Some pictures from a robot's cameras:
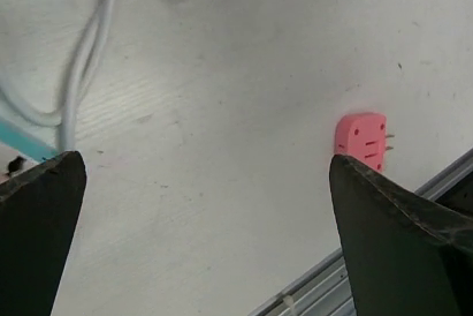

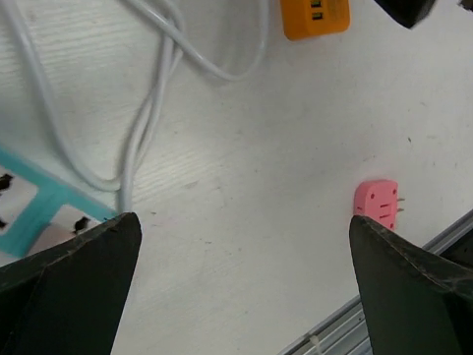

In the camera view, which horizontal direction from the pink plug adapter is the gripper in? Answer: left
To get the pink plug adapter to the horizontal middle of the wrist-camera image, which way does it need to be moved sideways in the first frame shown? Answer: left
